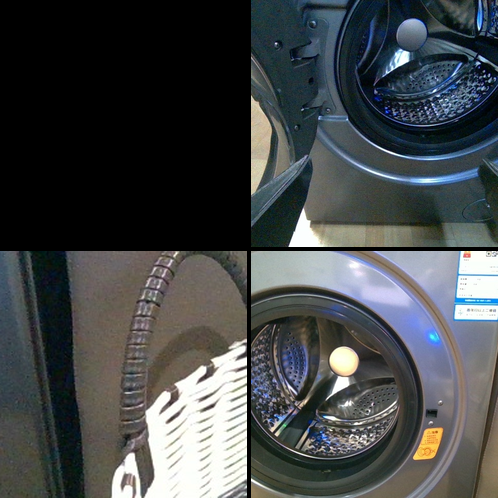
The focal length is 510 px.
Q1. Could you figure out which of the dark wrapped handle at 145,306 and the surface at 98,329 is farther away?
A1. the surface at 98,329

Q2. Please report the distance between the lens and the surface at 163,365. Give it in inches.
A2. 15.8 inches

Q3. I want the depth gap: how far behind the surface at 191,377 is the surface at 73,394 (inches)?
A3. 6.0 inches

Q4. Tell which is farther away: the surface at 8,339 or the surface at 151,414.
A4. the surface at 8,339

